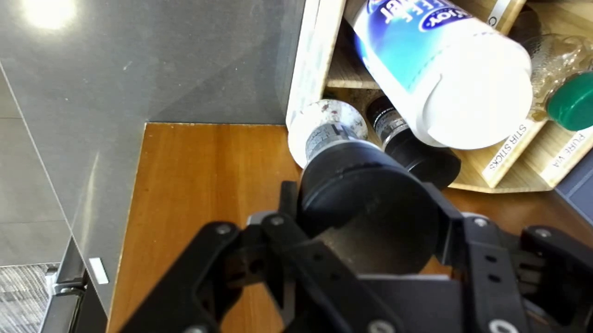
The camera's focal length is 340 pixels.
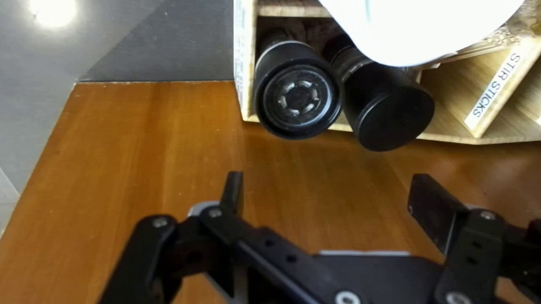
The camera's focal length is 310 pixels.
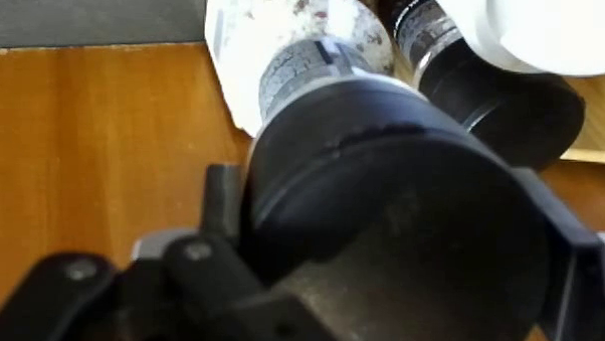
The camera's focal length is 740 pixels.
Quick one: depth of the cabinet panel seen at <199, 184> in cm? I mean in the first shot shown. 33.4 cm
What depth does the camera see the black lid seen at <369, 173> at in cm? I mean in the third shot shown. 13.3 cm
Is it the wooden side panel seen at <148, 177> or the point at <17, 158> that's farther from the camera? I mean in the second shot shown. The point at <17, 158>
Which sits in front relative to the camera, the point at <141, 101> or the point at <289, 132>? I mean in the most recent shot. The point at <289, 132>
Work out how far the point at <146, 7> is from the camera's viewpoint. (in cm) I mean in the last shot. 40.5 cm
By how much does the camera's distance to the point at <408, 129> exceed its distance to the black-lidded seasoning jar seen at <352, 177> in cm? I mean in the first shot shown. 20.2 cm
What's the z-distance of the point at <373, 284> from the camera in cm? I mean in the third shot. 13.9 cm
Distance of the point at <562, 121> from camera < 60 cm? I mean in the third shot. Yes
